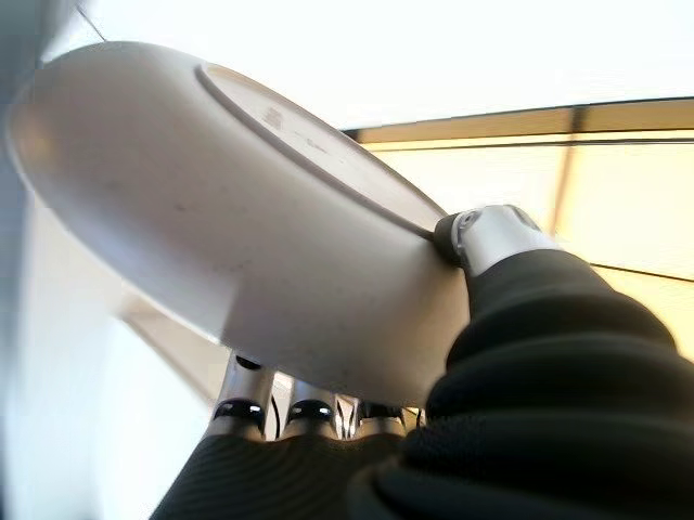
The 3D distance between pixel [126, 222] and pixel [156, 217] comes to 0.7 cm.
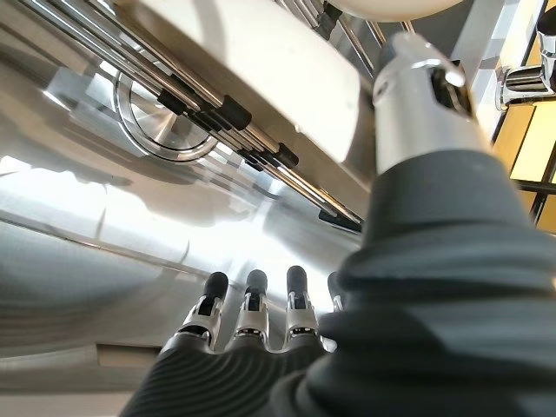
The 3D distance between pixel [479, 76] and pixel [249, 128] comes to 31.0 cm.
